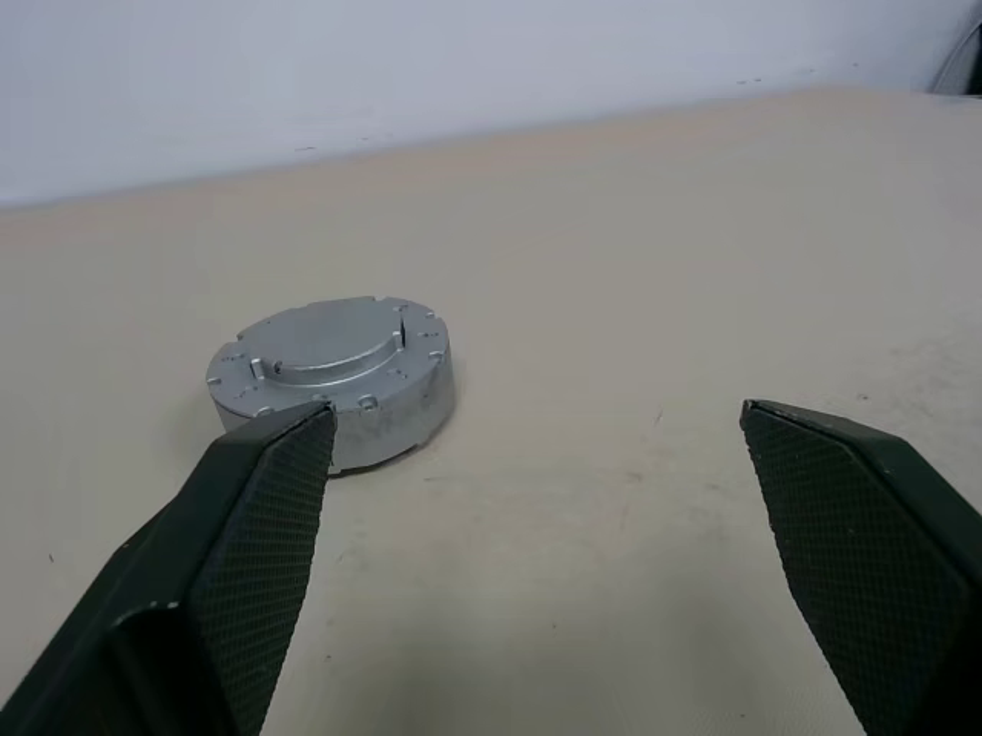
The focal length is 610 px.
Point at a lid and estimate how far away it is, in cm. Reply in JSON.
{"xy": [321, 339], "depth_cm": 19.5}
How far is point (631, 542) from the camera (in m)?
0.154
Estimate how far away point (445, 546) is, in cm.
16.2
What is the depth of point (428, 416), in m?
0.192
